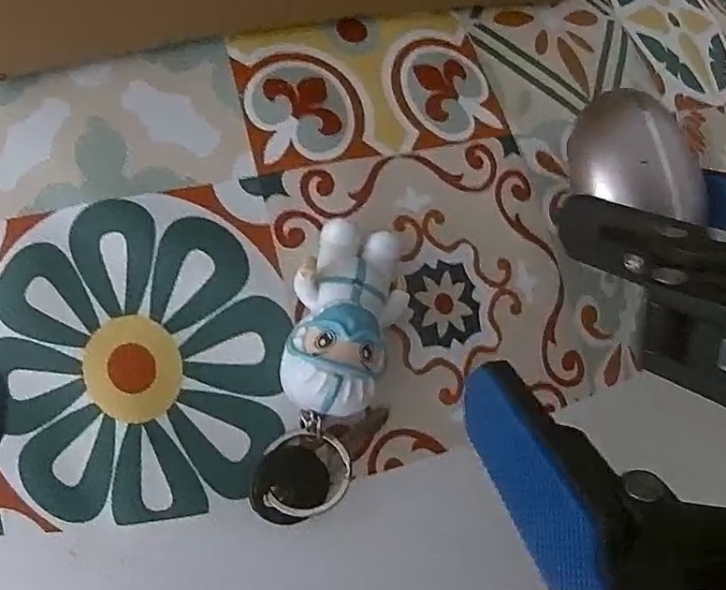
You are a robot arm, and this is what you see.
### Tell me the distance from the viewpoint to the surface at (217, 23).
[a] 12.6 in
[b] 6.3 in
b

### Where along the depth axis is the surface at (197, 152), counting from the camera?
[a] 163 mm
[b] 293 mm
a

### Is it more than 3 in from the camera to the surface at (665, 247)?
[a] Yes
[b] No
a

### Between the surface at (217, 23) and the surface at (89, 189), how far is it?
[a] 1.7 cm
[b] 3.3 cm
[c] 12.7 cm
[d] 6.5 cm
d

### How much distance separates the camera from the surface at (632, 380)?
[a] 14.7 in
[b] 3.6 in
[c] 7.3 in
c

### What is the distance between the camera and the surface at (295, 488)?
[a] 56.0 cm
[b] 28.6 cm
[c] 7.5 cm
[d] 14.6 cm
d

